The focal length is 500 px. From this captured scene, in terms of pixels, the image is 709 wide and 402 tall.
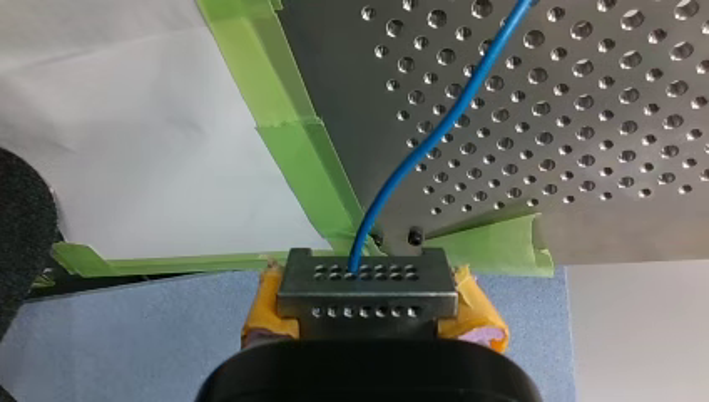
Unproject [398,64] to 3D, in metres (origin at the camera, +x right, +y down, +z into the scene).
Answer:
(0.021, -0.077, 0.257)

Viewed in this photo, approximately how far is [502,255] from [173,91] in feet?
0.769

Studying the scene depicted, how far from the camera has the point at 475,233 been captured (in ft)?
1.127

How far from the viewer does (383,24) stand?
0.242 metres

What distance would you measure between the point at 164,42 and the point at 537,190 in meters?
0.231

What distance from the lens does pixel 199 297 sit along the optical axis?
488 mm

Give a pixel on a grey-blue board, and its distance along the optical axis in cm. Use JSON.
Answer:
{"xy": [126, 334], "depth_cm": 52.9}

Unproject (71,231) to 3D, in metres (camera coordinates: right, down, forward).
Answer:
(-0.262, 0.015, 0.464)

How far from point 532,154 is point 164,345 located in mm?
422

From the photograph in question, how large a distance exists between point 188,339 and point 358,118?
1.123ft

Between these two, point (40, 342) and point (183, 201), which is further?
point (40, 342)

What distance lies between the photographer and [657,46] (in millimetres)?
225

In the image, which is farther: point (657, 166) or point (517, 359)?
point (517, 359)

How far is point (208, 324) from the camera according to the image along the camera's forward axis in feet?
1.655

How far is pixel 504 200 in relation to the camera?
12.52 inches

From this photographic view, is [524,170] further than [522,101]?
Yes

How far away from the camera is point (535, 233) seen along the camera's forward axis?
0.337m

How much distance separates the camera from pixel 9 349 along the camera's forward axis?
0.575 meters
